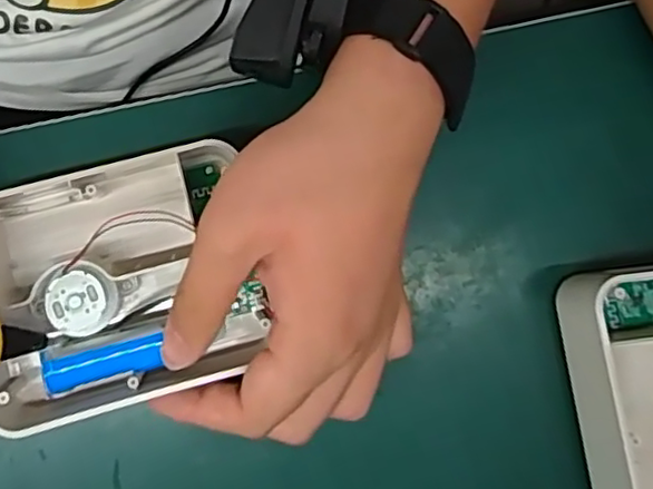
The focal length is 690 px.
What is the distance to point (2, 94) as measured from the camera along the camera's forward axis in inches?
16.06

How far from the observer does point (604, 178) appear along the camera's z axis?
37.4 centimetres

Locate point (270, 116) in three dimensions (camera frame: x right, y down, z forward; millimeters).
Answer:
(-26, -58, 294)

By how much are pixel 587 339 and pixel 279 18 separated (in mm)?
195

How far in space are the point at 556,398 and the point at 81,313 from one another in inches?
8.74

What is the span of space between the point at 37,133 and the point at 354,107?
0.542ft

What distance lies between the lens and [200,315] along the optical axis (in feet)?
0.92

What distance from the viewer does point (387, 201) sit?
0.902 ft

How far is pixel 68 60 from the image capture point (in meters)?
0.37

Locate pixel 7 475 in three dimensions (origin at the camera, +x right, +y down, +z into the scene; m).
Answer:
(-0.146, 0.100, 0.323)

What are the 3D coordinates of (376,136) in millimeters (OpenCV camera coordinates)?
(18, -44, 265)

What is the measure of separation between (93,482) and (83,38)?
0.737 feet

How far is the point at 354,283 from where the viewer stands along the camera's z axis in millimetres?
271

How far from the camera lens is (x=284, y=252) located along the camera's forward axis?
0.26 m

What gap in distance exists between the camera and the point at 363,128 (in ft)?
0.86

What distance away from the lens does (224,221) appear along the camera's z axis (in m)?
0.26
